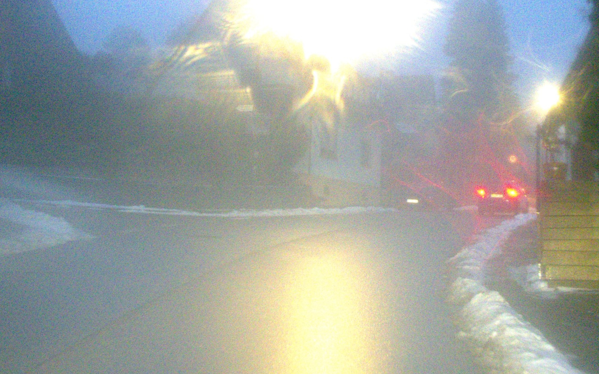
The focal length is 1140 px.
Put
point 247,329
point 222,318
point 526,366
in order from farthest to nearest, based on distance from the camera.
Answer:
point 222,318
point 247,329
point 526,366

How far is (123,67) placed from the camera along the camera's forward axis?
153 feet

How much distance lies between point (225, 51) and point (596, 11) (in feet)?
134

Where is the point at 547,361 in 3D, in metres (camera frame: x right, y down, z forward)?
(1.87, 1.31, 8.64)

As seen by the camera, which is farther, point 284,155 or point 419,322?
point 284,155

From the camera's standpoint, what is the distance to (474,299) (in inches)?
534

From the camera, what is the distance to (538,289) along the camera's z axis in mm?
15271

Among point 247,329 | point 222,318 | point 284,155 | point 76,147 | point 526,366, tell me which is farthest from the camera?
point 284,155

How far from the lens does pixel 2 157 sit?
37.6 metres

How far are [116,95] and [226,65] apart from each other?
15.2 m

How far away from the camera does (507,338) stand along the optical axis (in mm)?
9842

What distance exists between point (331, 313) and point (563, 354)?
3.75 metres

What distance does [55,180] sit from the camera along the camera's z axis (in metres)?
35.9

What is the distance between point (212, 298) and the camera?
13.8 metres

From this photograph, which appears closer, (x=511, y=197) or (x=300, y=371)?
(x=300, y=371)

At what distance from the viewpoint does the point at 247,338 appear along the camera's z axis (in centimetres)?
1041

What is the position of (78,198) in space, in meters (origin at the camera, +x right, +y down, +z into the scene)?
(-6.66, 0.36, 34.48)

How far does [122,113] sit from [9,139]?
4223 mm

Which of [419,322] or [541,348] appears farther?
[419,322]

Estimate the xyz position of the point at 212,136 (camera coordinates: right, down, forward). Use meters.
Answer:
(-2.86, -1.65, 37.58)

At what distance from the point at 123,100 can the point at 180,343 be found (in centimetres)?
2801

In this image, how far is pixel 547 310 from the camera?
1265cm

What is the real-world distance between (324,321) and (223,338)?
69.9 inches
